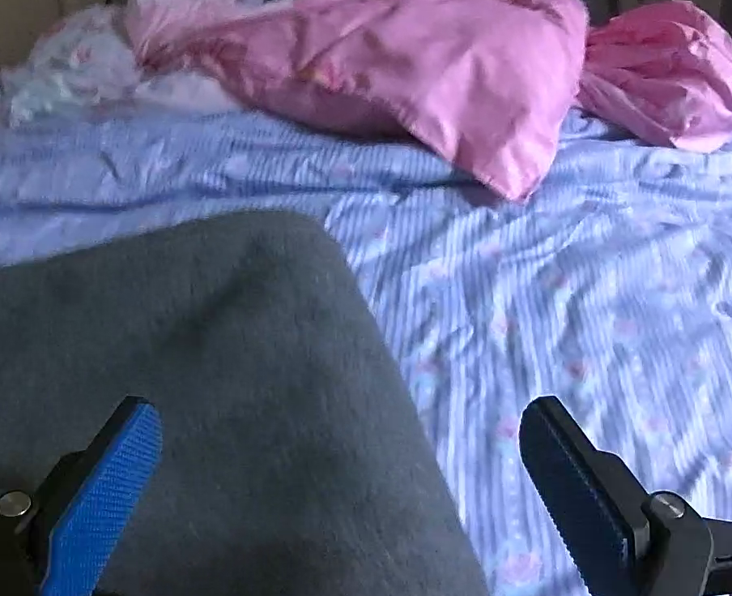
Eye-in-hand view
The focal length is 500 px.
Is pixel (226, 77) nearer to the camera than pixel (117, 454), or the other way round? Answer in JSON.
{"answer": "pixel (117, 454)"}
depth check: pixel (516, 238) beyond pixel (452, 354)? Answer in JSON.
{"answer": true}
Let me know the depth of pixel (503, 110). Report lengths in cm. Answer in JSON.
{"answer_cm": 46.4}
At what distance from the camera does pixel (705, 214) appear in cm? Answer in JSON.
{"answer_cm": 45.0}
